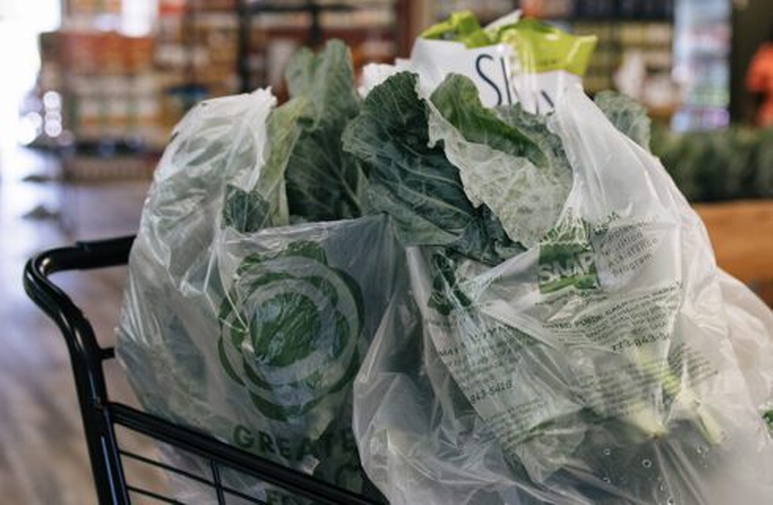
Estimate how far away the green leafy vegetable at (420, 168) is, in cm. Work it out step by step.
Edge pixels: (383, 82), (494, 265)
Actual size ≈ 18.0 cm
Apparent size = √((494 − 383)² + (265 − 82)²) = 214 px
Focal length ≈ 1040 px
Distance = focal length × actual size / apparent size = 1040 × 18.0 / 214 = 87.5 cm
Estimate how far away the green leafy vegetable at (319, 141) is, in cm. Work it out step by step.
Edge pixels: (328, 40), (328, 220)
Actual size ≈ 18.4 cm
Apparent size = 220 − 40 = 180 px
Distance = focal length × actual size / apparent size = 1040 × 18.4 / 180 = 106.3 cm
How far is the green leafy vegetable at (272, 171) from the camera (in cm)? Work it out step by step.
Edge pixels: (273, 107), (253, 231)
Actual size ≈ 11.9 cm
Apparent size = √((273 − 253)² + (231 − 107)²) = 126 px
Distance = focal length × actual size / apparent size = 1040 × 11.9 / 126 = 98.2 cm
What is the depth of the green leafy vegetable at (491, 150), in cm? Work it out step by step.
Edge pixels: (429, 94), (560, 214)
Actual size ≈ 15.1 cm
Apparent size = √((560 − 429)² + (214 − 94)²) = 178 px
Distance = focal length × actual size / apparent size = 1040 × 15.1 / 178 = 88.2 cm
